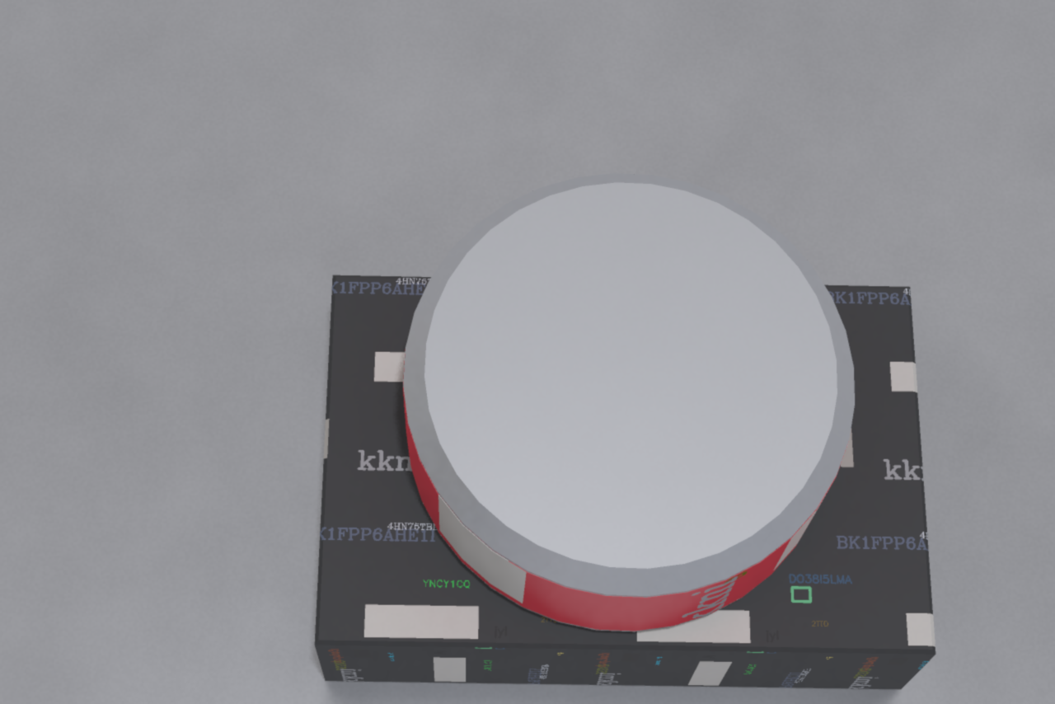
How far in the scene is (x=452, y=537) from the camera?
0.374m

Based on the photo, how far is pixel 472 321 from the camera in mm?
368

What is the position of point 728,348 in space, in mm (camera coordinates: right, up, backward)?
(38, 1, -368)

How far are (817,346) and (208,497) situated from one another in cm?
14.0

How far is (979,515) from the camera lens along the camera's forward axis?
0.430m

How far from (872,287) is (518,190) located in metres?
0.089

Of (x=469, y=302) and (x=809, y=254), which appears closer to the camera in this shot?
(x=469, y=302)

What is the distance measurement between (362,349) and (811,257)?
4.43 inches

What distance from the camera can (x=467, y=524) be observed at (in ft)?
1.171

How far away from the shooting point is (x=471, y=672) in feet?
1.319

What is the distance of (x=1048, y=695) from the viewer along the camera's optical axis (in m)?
0.415

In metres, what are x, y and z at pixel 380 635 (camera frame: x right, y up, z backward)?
(-0.029, -0.055, -0.381)

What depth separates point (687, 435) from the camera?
36.1 centimetres

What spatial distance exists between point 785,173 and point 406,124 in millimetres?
89

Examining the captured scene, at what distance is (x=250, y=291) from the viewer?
1.456 feet

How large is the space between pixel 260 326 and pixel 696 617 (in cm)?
12.5

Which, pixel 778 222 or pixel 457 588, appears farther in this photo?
pixel 778 222

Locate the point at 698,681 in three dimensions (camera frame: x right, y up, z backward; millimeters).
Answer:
(36, -68, -408)

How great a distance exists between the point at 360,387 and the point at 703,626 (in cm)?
8.4

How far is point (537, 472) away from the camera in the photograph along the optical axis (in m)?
0.357
